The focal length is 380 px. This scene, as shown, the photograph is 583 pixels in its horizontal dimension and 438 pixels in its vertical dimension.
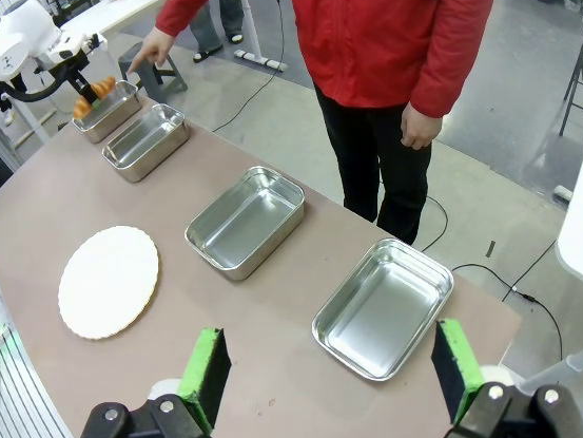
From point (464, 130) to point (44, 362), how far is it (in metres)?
2.097

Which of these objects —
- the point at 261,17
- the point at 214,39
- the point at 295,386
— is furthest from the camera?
the point at 261,17

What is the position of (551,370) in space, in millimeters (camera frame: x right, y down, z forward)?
(736, 430, 839)

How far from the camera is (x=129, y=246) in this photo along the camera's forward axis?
25.98 inches

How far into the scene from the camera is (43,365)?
1.813 feet

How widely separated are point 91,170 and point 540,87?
2.586 meters

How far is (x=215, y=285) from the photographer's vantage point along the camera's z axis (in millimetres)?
594

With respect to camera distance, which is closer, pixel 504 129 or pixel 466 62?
pixel 466 62

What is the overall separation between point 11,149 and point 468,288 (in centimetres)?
249.5

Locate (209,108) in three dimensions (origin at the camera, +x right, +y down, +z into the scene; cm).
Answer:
(-54.6, -73.0, 240.7)

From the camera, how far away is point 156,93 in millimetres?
2402

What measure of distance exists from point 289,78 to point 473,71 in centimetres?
125.8

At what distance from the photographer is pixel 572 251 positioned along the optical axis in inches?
20.25

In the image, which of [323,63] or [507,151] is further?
[507,151]

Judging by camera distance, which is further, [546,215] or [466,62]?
[546,215]

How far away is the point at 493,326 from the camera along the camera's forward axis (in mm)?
476

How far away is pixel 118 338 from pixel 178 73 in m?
2.368

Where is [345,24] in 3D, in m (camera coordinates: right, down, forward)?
(0.095, -0.359, 0.636)

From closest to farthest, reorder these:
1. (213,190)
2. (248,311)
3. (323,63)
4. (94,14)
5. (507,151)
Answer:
(248,311) < (213,190) < (323,63) < (94,14) < (507,151)

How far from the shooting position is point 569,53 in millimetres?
2277

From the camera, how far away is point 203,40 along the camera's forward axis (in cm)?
267.8

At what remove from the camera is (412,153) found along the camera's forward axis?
0.990m

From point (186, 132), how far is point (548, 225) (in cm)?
159.6
